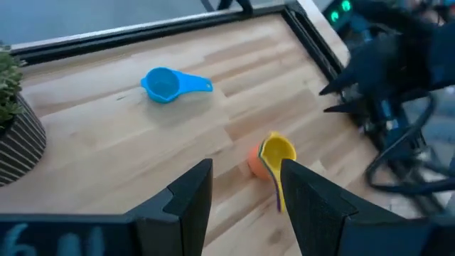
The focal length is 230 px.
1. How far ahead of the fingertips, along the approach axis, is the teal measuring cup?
roughly 35.6 cm
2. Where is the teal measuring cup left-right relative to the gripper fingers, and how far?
left: 13.3 cm
